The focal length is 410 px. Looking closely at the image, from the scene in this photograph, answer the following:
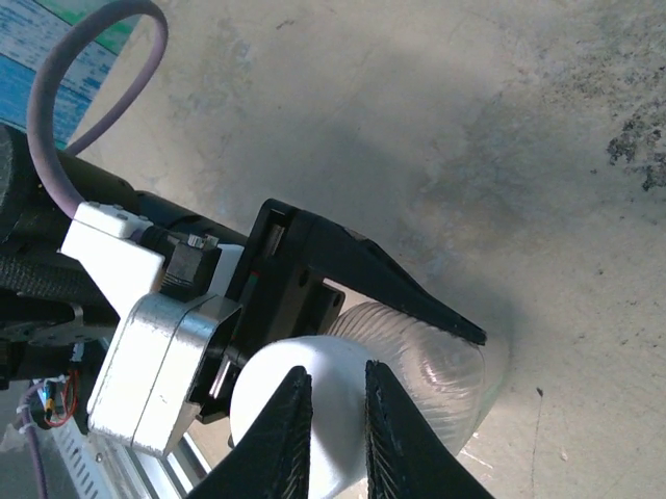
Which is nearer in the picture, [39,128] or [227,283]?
[39,128]

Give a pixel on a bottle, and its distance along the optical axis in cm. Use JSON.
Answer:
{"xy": [437, 374], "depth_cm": 15.1}

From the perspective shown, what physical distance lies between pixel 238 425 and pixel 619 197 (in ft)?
0.857

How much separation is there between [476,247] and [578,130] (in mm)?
102

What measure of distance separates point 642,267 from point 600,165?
6.8cm

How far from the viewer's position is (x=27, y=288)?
0.172 metres

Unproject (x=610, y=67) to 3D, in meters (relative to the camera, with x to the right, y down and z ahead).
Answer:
(0.184, -0.120, 0.268)

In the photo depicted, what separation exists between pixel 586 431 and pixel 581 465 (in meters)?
0.019

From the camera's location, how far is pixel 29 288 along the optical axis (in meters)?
0.172

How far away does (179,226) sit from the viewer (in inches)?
7.92

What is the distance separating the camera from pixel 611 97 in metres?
0.264

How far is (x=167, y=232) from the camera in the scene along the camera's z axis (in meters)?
0.124

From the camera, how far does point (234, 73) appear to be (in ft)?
1.445

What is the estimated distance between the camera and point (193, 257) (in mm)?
117

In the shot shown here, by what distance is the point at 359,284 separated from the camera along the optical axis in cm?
16.1

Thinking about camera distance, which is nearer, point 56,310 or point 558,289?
point 56,310

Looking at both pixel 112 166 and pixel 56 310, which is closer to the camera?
pixel 56 310

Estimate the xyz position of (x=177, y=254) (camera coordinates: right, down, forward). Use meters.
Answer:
(-0.045, 0.002, 0.117)
